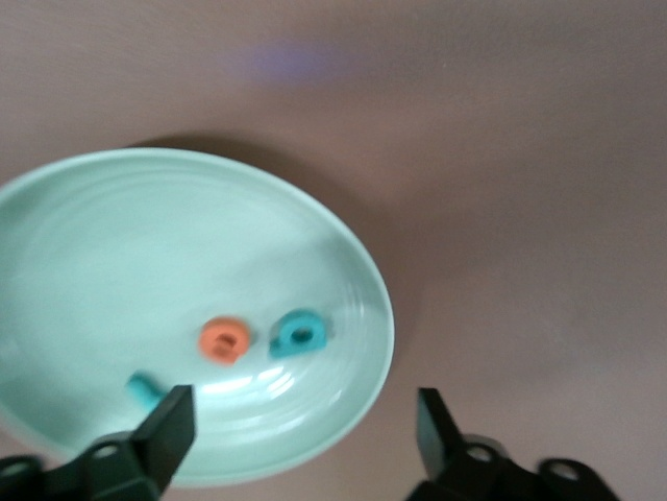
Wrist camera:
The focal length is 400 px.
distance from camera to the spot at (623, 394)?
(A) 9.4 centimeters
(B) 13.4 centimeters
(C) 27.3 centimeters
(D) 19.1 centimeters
(C) 27.3 centimeters
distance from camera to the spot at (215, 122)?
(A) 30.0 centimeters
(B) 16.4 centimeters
(B) 16.4 centimeters
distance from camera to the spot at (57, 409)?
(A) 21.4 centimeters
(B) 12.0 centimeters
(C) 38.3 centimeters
(A) 21.4 centimeters
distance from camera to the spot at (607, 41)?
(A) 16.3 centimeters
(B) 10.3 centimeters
(A) 16.3 centimeters
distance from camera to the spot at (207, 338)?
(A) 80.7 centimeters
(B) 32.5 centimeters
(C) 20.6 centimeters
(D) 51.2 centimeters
(C) 20.6 centimeters
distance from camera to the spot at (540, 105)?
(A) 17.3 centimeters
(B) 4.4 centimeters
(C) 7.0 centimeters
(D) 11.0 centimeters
(A) 17.3 centimeters
